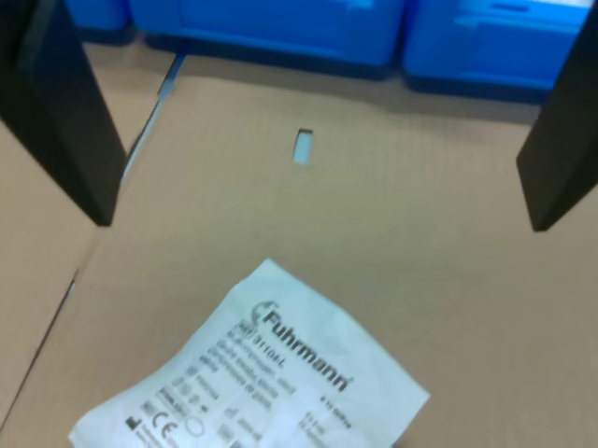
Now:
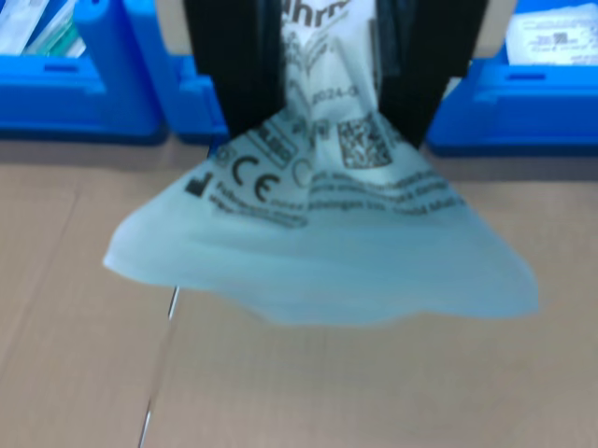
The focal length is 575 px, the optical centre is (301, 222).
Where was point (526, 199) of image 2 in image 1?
[495, 139]
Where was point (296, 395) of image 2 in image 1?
hidden
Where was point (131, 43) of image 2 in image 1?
out of view
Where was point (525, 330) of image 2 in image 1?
[480, 255]
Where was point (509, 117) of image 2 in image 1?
[488, 49]
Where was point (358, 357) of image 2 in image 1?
[304, 262]
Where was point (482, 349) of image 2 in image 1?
[434, 268]
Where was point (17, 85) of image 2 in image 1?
out of view
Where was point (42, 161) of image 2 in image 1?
out of view
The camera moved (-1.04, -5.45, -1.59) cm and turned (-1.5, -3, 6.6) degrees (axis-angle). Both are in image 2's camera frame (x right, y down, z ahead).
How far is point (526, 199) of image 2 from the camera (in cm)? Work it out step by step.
In image 1: (495, 139)
Lens distortion: small
With the camera's turn undone = (495, 139) rotated by (1.5, 3, -6.6) degrees = (518, 98)
Shift in y = 98 - 199 = -101 px
Pixels from centre = 98 - 222 = -124 px
Depth = (focal length · move down - pixels from centre · move ahead) / shift = (575 · (-5.45) - (-124) · (-1.59)) / (-101) = (-3133.75 - 197.16) / (-101) = -3330.91 / (-101) = 33.0 cm
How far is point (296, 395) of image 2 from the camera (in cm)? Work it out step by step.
In image 1: hidden, so can't triangulate
Depth by eye ≈ 26.4 cm
